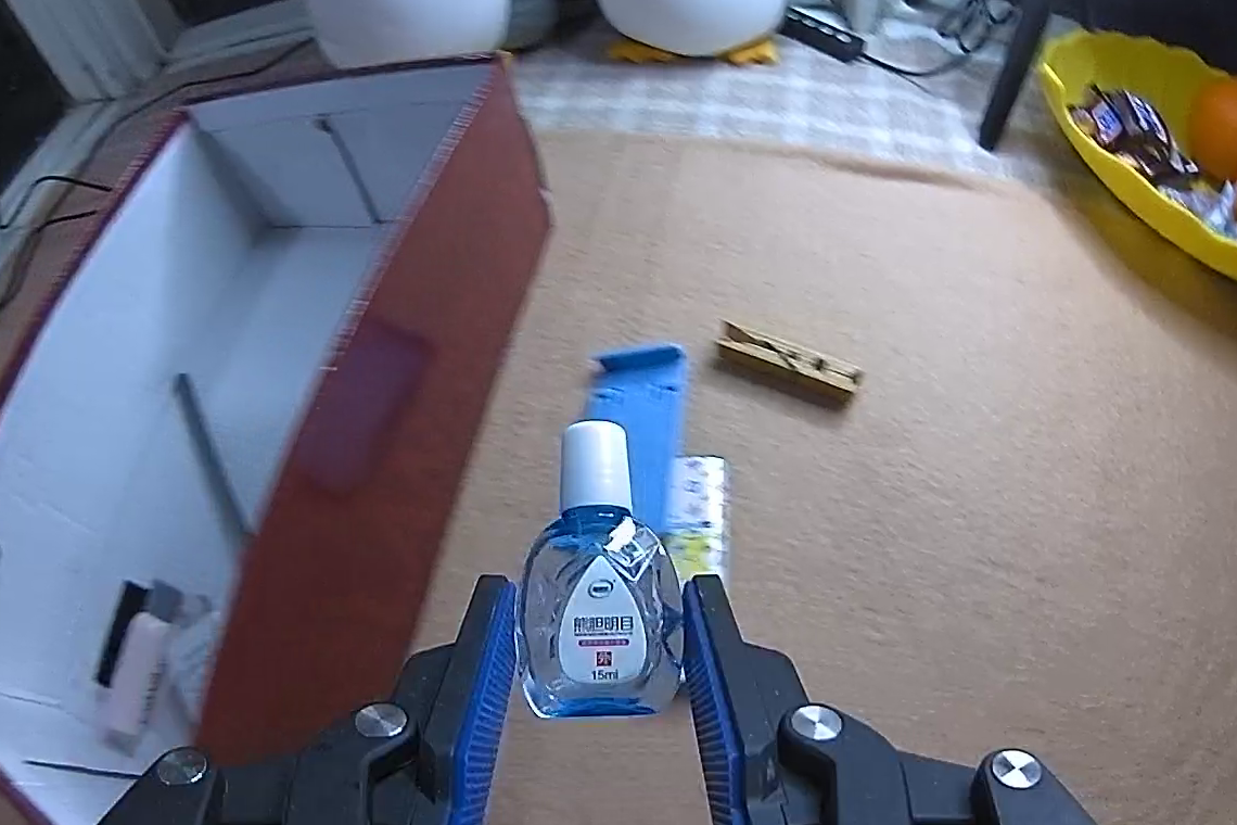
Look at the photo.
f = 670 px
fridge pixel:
not visible
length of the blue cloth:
no blue cloth in this image
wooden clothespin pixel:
column 790, row 363
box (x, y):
column 399, row 342
